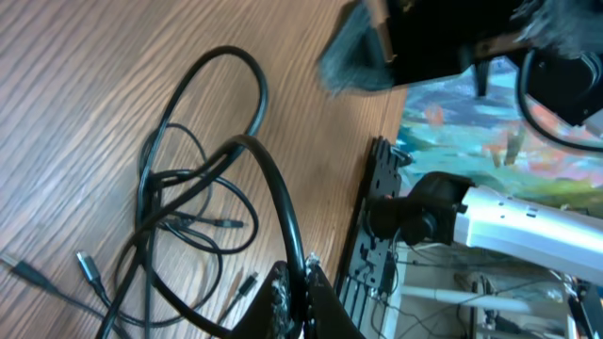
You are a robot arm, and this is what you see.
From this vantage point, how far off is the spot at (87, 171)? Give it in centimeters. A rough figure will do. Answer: 30 centimeters
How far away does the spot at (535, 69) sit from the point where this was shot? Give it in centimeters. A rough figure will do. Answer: 23 centimeters
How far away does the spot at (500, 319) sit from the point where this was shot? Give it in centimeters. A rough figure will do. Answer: 212 centimeters
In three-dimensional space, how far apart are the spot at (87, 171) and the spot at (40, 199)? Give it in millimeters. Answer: 43 millimeters
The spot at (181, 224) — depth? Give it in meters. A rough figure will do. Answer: 0.34 meters
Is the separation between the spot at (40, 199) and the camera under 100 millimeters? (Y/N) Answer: N
